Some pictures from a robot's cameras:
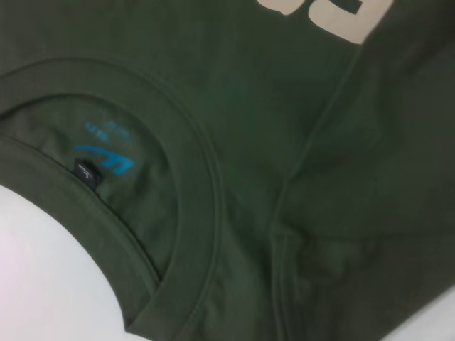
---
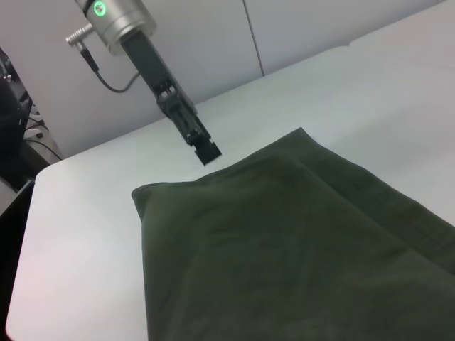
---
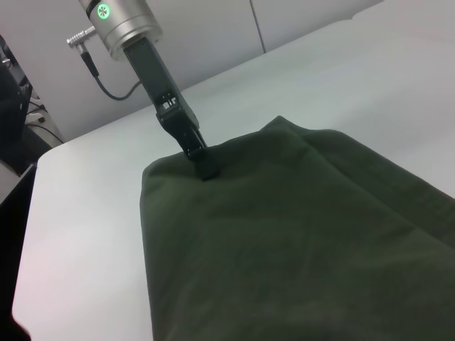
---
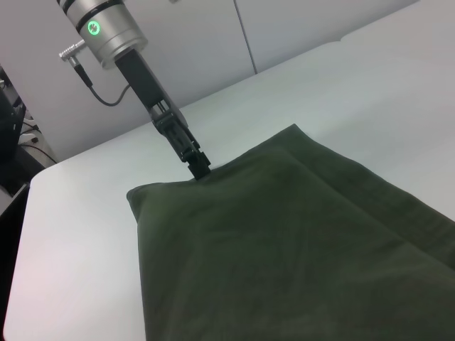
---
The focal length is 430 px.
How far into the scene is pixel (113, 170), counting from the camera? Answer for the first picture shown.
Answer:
0.237 metres
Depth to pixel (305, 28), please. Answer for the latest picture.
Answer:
0.822 metres
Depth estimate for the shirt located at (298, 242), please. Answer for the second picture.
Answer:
0.364 metres
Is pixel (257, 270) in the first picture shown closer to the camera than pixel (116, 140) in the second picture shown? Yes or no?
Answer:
Yes
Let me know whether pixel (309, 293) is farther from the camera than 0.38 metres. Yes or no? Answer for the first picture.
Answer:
No
